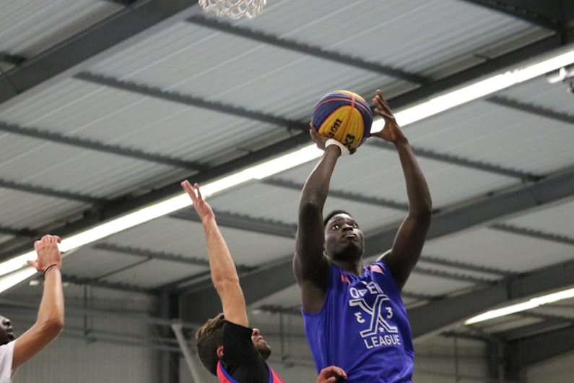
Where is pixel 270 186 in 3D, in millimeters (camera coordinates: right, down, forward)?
(-299, -84, 21233)

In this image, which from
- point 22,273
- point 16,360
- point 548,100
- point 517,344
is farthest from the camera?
point 517,344

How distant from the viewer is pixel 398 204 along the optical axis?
74.8ft

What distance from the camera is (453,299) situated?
2934cm

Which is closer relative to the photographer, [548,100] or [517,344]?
[548,100]

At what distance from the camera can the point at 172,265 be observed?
2564cm

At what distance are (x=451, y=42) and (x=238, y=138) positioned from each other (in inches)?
165

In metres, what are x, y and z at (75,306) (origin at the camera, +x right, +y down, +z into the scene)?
(-4.68, 2.53, 26.12)

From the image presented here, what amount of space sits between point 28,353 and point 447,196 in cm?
1709

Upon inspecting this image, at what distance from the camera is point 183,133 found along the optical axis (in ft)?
61.8

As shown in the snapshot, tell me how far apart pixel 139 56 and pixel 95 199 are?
5.95 metres

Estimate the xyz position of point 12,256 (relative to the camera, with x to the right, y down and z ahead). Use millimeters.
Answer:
(-5262, 1239, 22612)

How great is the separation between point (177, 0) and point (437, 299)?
55.6 ft

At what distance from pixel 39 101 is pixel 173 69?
2.18 meters

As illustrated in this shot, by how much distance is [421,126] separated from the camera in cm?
1904

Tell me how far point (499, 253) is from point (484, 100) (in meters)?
8.53

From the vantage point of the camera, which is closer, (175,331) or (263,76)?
(263,76)

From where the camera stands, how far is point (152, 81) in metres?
17.0

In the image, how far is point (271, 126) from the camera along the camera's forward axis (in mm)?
18857

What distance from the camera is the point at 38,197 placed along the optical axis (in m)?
21.1

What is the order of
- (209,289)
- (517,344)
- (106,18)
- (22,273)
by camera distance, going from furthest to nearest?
(517,344) > (209,289) > (22,273) > (106,18)

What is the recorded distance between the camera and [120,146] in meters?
19.2
